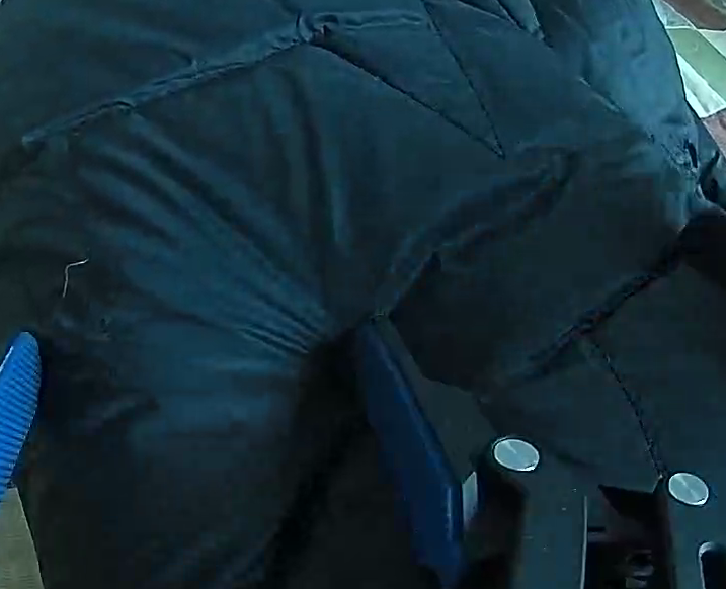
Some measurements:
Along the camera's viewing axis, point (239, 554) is 100 mm out.
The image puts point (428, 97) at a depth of 153 mm.
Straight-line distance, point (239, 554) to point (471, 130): 111 mm.
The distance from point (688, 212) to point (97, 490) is 169 mm.
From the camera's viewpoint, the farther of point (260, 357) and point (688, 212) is point (688, 212).
